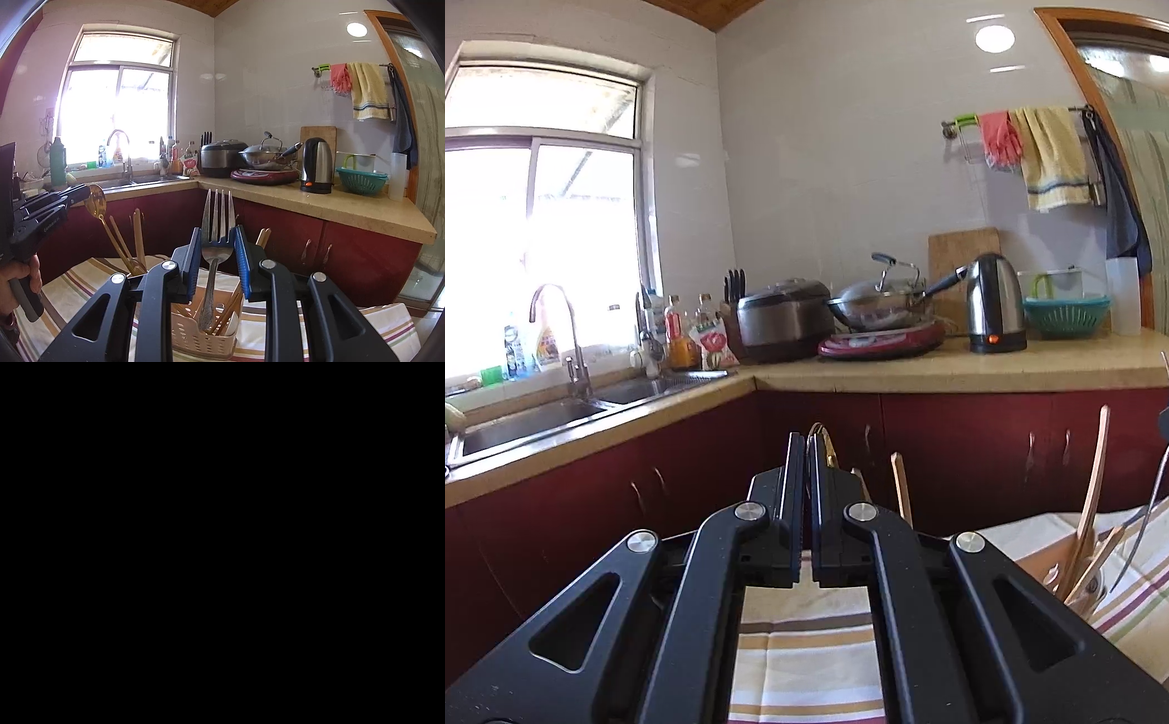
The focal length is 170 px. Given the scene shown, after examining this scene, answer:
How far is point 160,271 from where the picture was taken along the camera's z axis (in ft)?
0.23

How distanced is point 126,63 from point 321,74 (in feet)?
5.26

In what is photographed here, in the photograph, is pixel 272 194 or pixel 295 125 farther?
pixel 295 125

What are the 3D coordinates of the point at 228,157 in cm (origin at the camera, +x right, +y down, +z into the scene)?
(7.5, -20.6, 104.4)

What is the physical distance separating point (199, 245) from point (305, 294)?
6.7cm

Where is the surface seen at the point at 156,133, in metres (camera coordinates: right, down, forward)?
(-0.560, -0.524, 1.441)

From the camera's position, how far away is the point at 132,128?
128.9cm

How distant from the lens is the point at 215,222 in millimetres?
120

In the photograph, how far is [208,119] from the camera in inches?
65.07

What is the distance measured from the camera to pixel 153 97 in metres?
1.37

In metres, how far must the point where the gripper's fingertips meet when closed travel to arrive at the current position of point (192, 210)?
0.88

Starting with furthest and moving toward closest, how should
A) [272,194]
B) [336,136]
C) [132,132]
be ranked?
[132,132] → [336,136] → [272,194]

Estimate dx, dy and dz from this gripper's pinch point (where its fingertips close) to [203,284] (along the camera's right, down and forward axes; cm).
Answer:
(-4.1, 22.5, 29.6)

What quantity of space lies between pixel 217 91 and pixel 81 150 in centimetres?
144.1

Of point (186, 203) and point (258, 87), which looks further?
point (258, 87)

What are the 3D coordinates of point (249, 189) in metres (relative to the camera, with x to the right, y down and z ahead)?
(0.143, -0.007, 0.734)

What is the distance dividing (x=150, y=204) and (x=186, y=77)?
134.9cm

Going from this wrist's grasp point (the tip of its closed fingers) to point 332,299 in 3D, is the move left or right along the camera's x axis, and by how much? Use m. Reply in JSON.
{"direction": "right", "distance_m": 0.047}

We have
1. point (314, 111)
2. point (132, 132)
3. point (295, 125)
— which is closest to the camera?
point (314, 111)

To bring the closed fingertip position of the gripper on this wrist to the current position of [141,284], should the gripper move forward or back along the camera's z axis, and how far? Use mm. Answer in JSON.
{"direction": "back", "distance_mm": 64}

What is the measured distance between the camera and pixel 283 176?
2.694 feet

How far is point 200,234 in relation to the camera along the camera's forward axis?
4.46 inches

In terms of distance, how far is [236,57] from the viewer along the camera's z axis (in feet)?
4.29

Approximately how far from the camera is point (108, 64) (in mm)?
966

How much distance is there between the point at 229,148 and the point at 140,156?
0.82m

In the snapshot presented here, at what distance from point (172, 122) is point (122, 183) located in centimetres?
77.0
